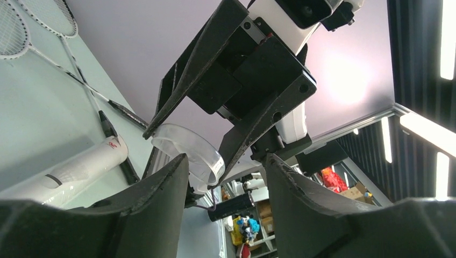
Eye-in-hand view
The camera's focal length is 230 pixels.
In the approach direction, what's the distance between the fingertips and the long glossy white tube @ [51, 188]?
=> about 6.2 cm
Tell me the sideways offset of the long glossy white tube @ [51, 188] relative to the end effector.
=> left by 25.1 cm
